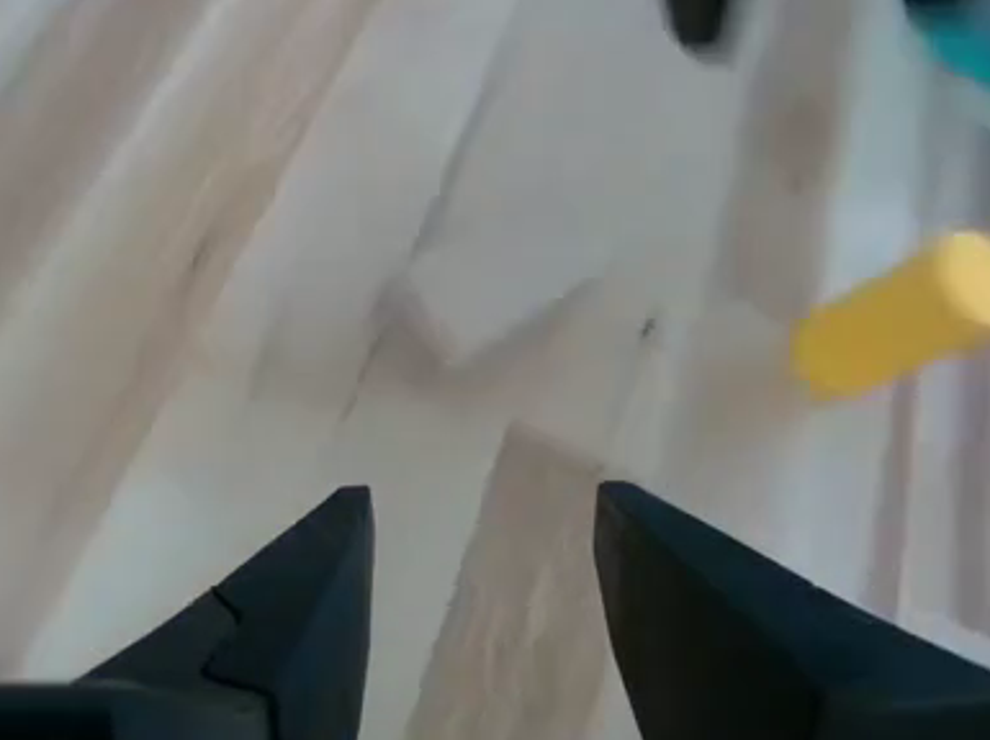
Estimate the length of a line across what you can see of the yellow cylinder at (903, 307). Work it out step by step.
Real size ≈ 2.7 cm
Opposite edges: (887, 273), (930, 361)
Size in pixels = √((930 − 887)² + (361 − 273)²) = 98 px
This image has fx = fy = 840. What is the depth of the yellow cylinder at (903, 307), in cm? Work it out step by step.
Distance = focal length × real size ÷ size in pixels = 840 × 2.7 ÷ 98 = 23.1 cm
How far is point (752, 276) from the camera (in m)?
0.281
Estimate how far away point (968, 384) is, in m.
0.292
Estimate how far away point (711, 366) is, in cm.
26.4
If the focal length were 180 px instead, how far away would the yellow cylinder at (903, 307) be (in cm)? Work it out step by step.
Distance = focal length × real size ÷ size in pixels = 180 × 2.7 ÷ 98 = 5.0 cm
